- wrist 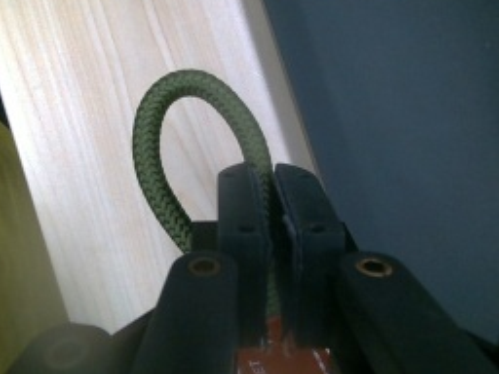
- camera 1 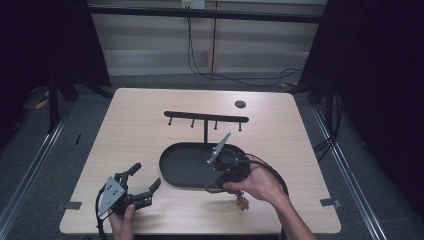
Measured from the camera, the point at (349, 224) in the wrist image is 0.189 m away.
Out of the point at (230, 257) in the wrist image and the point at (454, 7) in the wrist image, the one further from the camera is the point at (454, 7) in the wrist image.
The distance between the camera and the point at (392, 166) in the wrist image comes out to 0.188 m.
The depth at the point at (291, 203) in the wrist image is 0.089 m.
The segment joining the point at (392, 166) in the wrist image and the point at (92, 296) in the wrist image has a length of 0.149 m.
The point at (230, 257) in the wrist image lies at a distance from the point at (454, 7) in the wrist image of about 0.172 m.
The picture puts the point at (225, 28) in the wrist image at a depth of 0.192 m.
